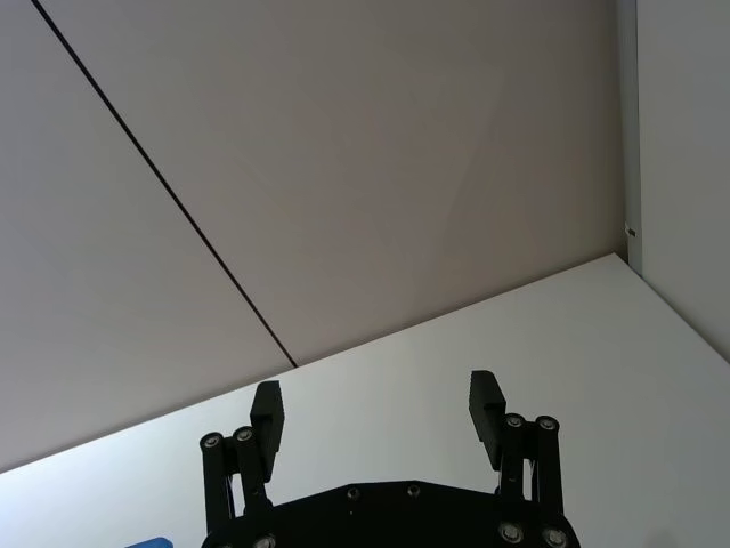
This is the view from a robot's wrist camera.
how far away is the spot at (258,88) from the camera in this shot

Roughly 16 inches

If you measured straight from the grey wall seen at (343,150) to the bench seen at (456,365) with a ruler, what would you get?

Roughly 10 inches

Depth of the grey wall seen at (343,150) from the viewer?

Roughly 17 inches

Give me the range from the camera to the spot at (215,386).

Roughly 24 inches

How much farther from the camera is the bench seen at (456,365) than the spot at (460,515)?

Roughly 16 inches

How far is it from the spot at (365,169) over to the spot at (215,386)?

Roughly 14 inches

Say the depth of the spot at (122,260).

Roughly 19 inches

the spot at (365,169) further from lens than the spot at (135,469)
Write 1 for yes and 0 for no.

0

